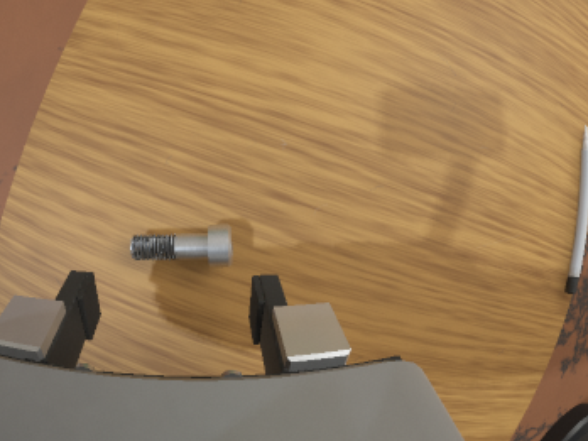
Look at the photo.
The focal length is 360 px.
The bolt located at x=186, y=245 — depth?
0.145m

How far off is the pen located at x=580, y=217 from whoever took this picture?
0.190m

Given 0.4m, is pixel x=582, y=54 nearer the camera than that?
Yes

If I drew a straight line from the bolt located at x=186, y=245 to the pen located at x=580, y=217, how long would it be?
0.238m

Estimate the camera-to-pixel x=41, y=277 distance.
0.149m

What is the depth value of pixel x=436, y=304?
0.180m

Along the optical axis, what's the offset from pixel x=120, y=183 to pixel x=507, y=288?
0.034m

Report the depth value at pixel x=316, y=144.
0.166m

